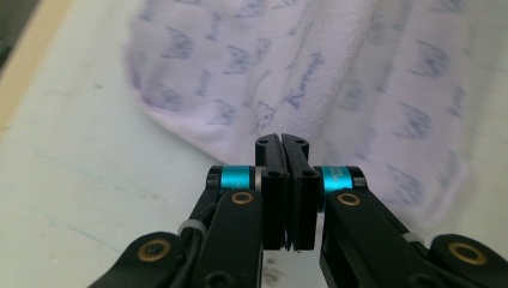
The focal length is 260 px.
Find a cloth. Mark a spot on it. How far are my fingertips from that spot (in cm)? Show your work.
Where the fingertips would meet: at (276, 161), depth ~ 11.4 cm
Cloth: at (246, 57), depth ~ 24.0 cm
Forward = object depth - fingertip depth = 24.0 - 11.4 = 12.6 cm
Right of the fingertips ~ -1.7 cm
Down from the fingertips ~ -8.8 cm
Straight-line distance = sqrt(forward**2 + right**2 + down**2) = sqrt(12.6**2 + (-1.7)**2 + (-8.8)**2) = 15.5 cm
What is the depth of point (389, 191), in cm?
20.9
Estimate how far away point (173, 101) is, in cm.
25.0
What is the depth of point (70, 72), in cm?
29.8
